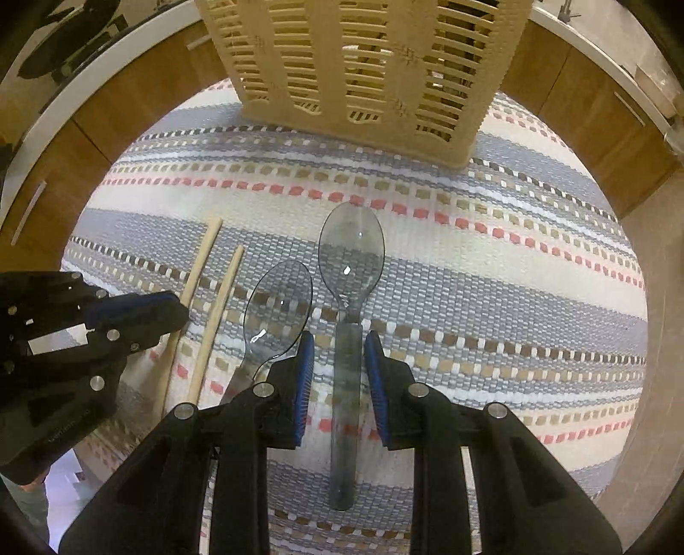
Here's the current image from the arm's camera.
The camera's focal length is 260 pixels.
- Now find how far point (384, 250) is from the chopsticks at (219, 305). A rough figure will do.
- about 10 centimetres
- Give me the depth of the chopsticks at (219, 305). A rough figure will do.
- about 14 centimetres
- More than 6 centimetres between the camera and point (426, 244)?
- yes
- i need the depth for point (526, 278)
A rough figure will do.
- about 14 centimetres
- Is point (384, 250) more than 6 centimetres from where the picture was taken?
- yes
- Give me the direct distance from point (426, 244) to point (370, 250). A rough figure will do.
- about 3 centimetres
